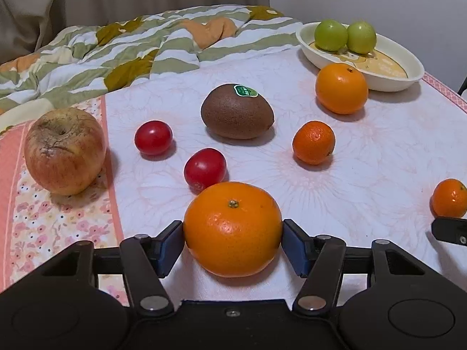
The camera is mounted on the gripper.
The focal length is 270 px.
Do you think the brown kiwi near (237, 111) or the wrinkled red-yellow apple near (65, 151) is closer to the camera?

wrinkled red-yellow apple

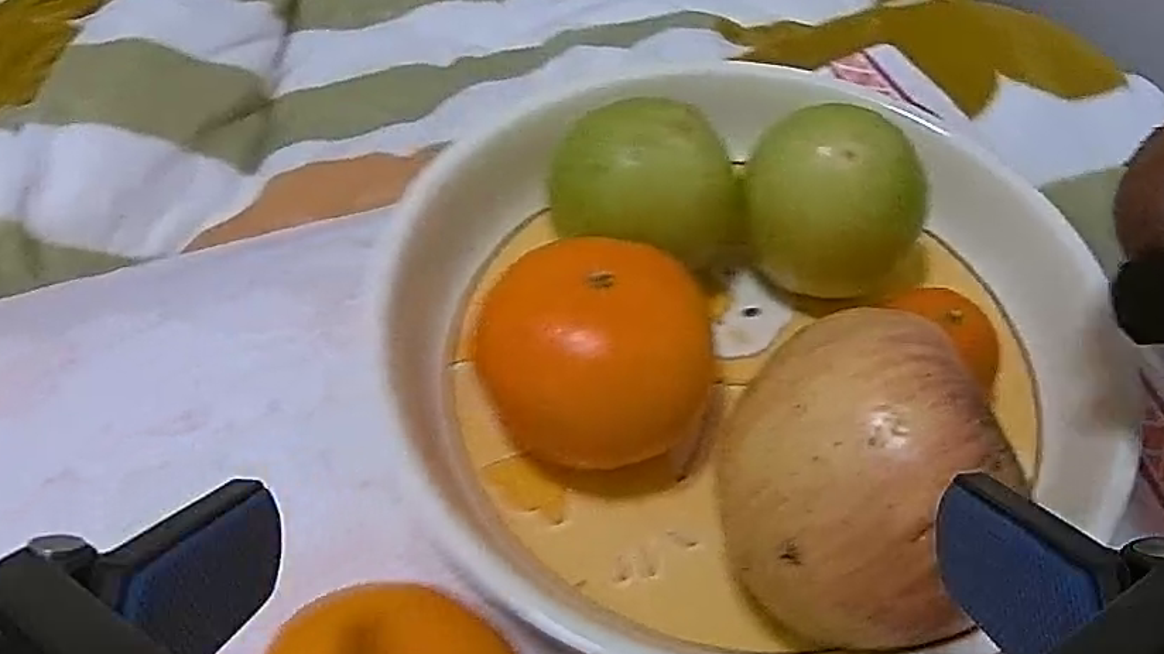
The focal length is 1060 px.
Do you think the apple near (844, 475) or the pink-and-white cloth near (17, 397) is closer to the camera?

apple

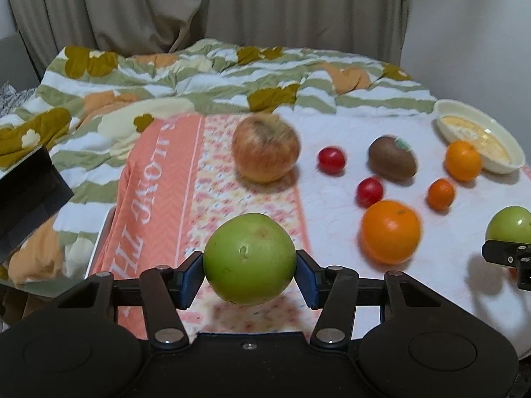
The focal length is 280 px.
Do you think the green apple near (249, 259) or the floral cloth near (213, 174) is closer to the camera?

green apple

